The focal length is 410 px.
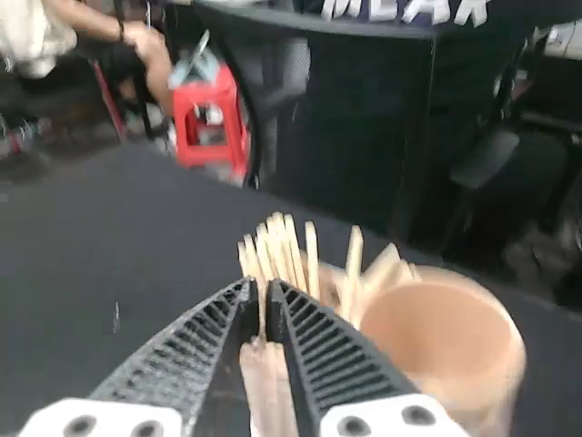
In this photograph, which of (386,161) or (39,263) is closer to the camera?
(39,263)

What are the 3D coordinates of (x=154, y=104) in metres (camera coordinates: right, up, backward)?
(-0.671, 0.522, -1.877)

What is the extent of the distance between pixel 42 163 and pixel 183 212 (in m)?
1.661

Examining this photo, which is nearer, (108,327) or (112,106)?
(108,327)

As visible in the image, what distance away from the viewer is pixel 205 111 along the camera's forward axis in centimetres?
189.7

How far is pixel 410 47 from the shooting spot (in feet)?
1.884

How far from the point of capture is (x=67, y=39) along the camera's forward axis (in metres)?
1.549

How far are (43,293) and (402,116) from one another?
1.781 feet

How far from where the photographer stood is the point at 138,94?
181.5 centimetres

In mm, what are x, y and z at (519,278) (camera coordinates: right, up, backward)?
(634, -172, -1194)

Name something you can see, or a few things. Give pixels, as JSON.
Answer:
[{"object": "black chair", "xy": [289, 68]}, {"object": "red plastic stool", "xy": [211, 108]}]

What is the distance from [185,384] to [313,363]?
28 millimetres

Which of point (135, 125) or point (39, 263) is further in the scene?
point (135, 125)

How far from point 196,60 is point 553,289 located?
1.583m

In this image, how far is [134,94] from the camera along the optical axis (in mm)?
1807

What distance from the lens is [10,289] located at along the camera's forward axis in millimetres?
424

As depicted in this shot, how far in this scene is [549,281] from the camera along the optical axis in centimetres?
118.1

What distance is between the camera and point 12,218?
1.726ft
